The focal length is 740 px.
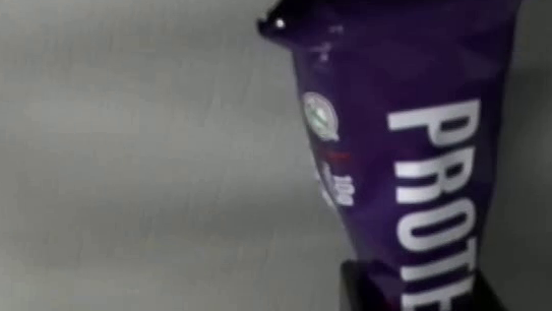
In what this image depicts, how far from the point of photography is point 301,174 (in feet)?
0.596

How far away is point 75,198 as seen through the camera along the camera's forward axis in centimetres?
19.1

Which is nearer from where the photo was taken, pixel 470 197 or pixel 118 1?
pixel 470 197

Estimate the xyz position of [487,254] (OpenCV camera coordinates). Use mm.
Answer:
(54, 26, 190)

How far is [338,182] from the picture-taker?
0.131m

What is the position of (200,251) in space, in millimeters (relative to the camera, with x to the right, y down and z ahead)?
(-20, 26, 196)

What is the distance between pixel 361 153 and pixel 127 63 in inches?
2.77

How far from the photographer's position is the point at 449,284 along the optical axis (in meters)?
0.136

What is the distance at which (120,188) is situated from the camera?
0.188 metres

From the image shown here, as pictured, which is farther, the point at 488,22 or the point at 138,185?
the point at 138,185

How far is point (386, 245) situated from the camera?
0.133m

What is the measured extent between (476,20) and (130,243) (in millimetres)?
117

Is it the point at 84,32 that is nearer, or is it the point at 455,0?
the point at 455,0

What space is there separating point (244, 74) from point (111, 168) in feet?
0.140

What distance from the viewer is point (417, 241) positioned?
0.130m

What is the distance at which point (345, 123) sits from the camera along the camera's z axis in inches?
4.78

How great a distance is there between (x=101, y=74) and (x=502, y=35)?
0.095 meters
